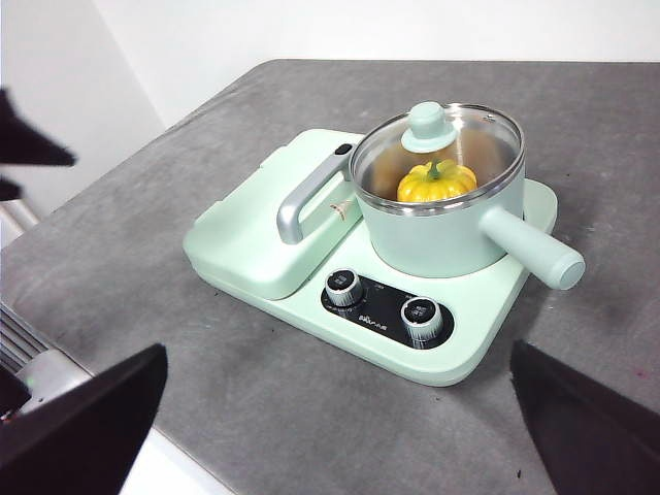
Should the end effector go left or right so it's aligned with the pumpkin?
Right
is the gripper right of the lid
No
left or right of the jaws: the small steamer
Right
